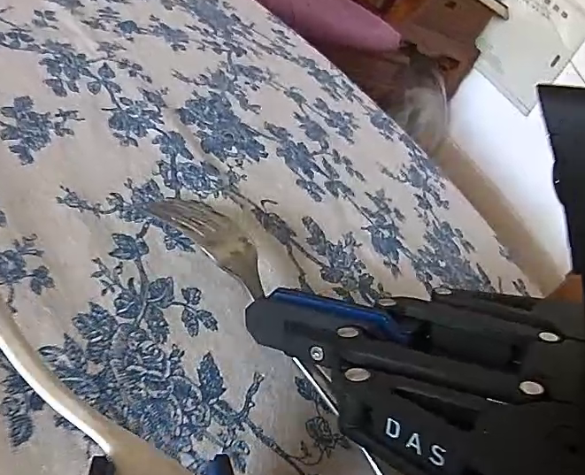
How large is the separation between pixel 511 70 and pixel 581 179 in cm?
171.6

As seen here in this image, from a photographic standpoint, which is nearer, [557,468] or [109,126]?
[557,468]

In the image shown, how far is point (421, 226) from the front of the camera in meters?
0.347

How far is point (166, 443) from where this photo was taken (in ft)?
0.530

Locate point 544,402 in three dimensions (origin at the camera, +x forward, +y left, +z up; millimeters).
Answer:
(136, -72, -41)

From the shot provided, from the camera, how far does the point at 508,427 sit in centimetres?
12.5

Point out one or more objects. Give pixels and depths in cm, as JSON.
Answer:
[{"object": "fork", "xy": [217, 241], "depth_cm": 23.4}]

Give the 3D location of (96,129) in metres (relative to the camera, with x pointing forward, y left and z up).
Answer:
(0.261, 0.096, 0.057)

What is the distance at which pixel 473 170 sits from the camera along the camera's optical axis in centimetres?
175.0

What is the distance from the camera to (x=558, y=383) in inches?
5.64

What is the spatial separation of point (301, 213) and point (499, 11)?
1.579 m

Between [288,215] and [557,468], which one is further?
[288,215]

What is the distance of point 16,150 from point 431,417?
20.3 centimetres

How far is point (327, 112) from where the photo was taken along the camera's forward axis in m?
0.402

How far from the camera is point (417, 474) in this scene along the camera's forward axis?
5.21 inches

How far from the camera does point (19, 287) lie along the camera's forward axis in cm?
17.5

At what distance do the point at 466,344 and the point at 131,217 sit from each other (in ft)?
0.476

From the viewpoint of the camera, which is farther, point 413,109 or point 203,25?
point 413,109
